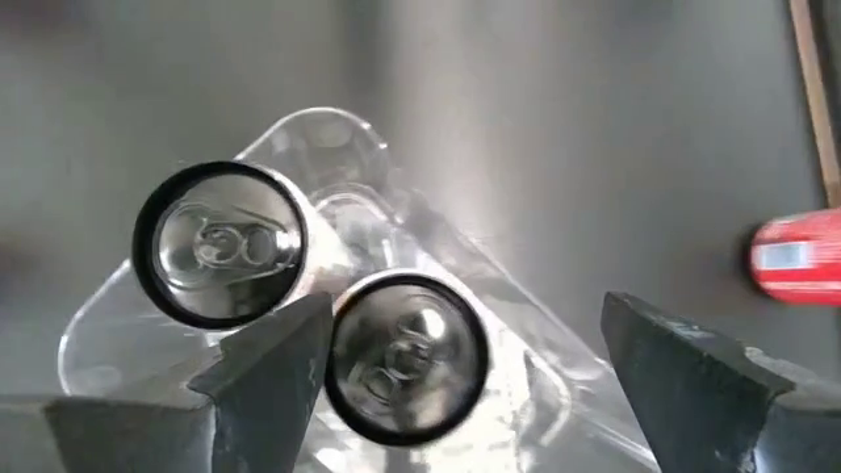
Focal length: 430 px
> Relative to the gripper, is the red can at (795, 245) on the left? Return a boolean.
False
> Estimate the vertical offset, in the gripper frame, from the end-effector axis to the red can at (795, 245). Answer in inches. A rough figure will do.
Shift 2 inches down.
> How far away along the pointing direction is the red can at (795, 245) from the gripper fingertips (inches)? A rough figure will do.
It's 7 inches.
